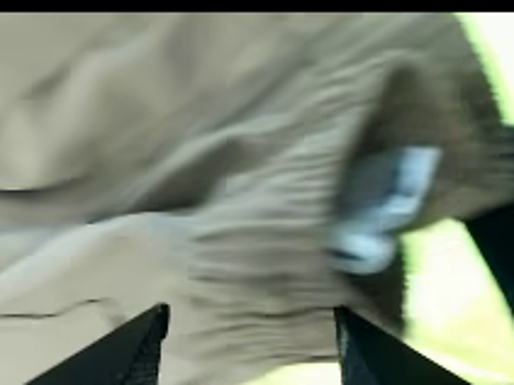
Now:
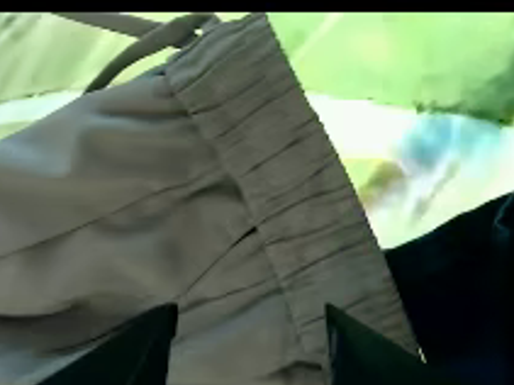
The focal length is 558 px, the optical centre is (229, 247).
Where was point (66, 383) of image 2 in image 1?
on the gripper
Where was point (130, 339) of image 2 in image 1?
on the gripper
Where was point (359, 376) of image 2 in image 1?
on the gripper
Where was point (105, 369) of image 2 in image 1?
on the gripper
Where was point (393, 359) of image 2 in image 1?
on the gripper
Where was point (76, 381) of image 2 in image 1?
on the gripper
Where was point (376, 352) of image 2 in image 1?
on the gripper
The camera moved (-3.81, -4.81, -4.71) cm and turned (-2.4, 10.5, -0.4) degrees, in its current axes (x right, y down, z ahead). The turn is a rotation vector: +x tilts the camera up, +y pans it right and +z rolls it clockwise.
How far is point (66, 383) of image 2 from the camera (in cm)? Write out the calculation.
In image 1: it moves with the camera, so can't triangulate
Estimated depth ≈ 11.4 cm
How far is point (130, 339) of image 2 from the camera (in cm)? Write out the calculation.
In image 1: it moves with the camera, so can't triangulate
Estimated depth ≈ 13.8 cm
